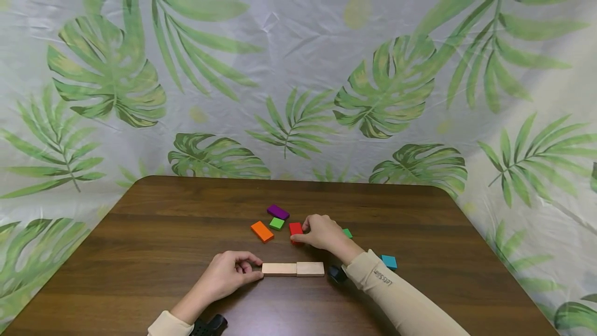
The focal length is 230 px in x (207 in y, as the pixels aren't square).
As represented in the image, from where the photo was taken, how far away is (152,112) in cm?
56.4

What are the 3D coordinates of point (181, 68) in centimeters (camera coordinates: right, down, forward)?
(-24.1, -23.8, 48.0)

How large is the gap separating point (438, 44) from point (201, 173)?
2.302 feet

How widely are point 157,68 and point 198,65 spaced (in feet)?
0.337

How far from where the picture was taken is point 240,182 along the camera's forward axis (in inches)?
28.36

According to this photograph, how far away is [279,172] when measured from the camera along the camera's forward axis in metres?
0.710

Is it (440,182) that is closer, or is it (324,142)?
(324,142)

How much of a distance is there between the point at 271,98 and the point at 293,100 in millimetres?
51

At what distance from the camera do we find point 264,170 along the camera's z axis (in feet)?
2.321

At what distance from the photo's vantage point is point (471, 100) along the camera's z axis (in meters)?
0.524

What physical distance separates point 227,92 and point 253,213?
34.6 centimetres

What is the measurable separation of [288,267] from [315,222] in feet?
0.392

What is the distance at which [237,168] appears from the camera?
684 millimetres

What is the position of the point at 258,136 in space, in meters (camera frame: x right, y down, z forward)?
(-0.096, -0.096, 0.602)

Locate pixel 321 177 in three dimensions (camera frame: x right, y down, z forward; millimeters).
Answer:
(88, 29, 728)

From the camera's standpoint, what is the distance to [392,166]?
0.687 m

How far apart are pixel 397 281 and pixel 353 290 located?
116 millimetres

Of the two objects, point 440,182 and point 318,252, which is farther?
point 440,182

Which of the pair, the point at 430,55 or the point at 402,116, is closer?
the point at 430,55

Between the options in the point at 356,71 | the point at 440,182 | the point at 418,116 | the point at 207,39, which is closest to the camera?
the point at 207,39

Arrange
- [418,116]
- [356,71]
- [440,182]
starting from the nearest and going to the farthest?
[356,71]
[418,116]
[440,182]

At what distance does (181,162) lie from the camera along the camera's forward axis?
2.228ft

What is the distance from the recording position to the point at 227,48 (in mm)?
443
